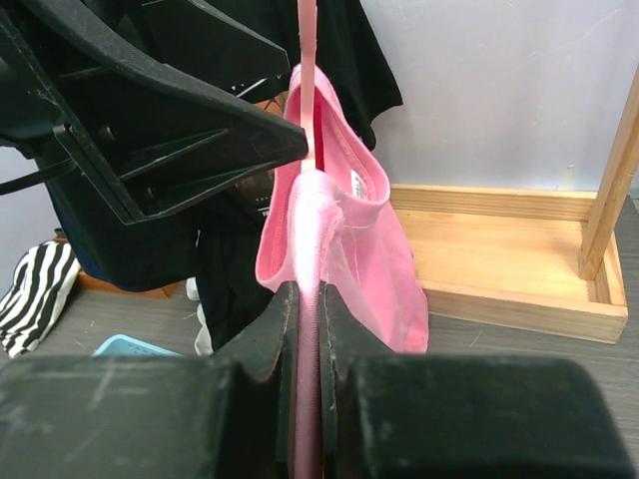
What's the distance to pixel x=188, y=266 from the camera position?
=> 42.5 cm
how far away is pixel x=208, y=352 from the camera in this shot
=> 52.6 cm
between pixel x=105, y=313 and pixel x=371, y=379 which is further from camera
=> pixel x=105, y=313
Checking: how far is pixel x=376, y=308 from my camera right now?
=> 23.7 cm
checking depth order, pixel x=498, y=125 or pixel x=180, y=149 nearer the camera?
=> pixel x=180, y=149
